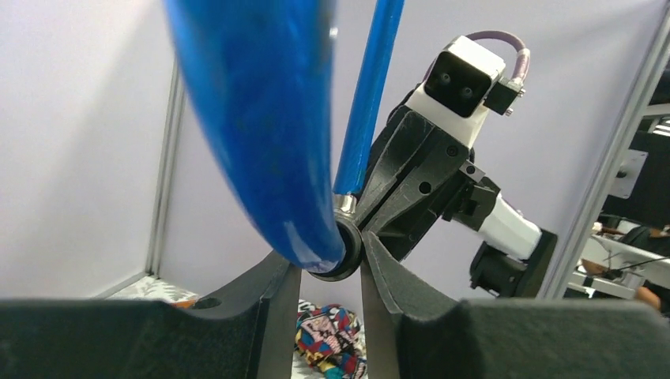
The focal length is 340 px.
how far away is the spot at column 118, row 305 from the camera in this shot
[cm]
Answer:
3.4
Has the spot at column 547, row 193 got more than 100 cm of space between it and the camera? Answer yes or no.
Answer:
No.
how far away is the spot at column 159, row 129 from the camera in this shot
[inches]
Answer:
35.2
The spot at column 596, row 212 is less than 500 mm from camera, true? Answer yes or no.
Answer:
No.
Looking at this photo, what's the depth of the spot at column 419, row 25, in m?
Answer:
0.773
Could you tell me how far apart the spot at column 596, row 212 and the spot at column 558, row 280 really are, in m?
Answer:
0.179
